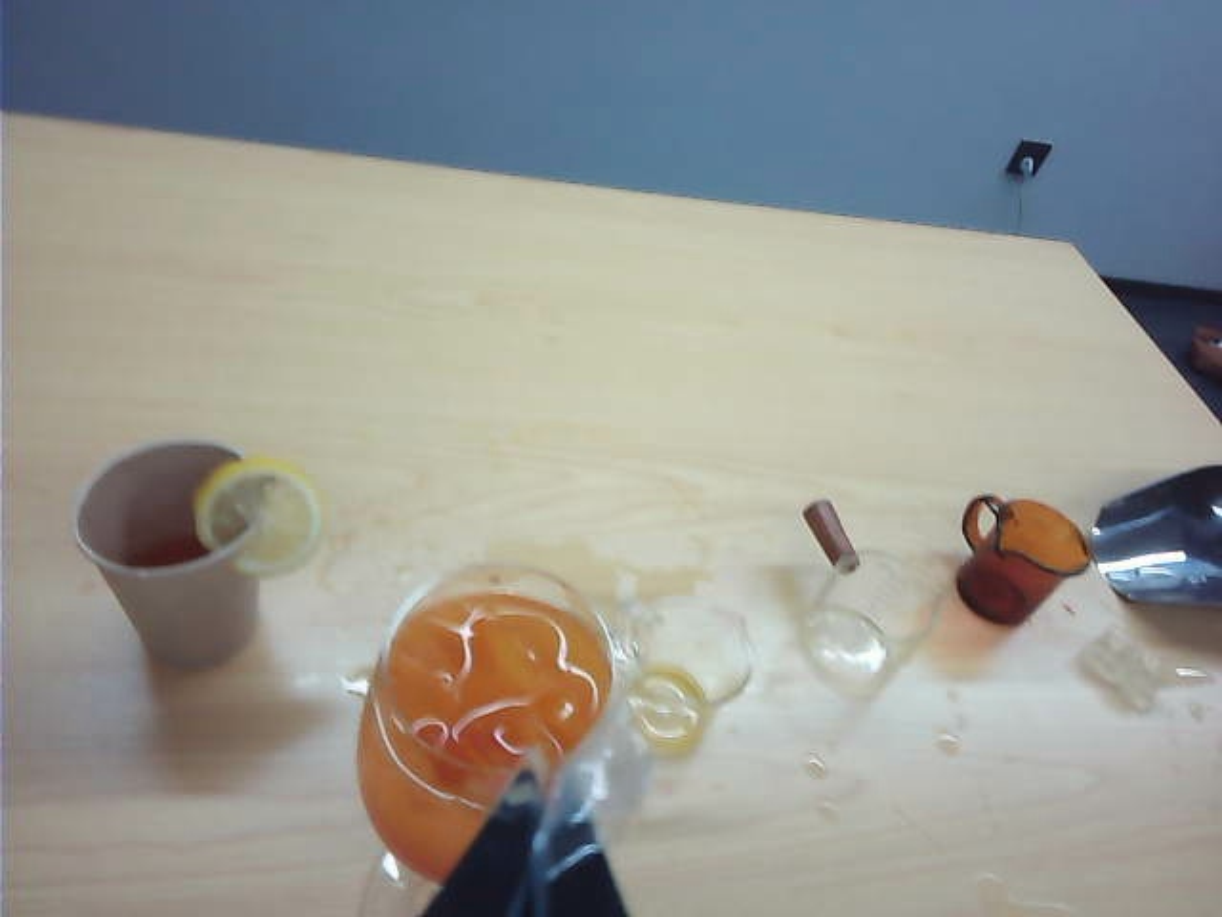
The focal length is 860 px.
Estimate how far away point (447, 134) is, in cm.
187.2
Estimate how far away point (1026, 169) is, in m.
2.21
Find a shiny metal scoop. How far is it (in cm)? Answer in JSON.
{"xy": [1156, 539], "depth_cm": 61.9}
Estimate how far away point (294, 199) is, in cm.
70.3
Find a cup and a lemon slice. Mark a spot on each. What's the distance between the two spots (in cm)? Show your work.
Cup: pixel (188, 602), depth: about 37.3 cm
Lemon slice: pixel (260, 491), depth: about 37.6 cm
Offset across the image: about 5.6 cm
Depth offset = 37.6 - 37.3 = 0.3 cm
Total distance = sqrt(offset across the image^2 + depth offset^2) = sqrt(5.6^2 + 0.3^2) = 5.6 cm
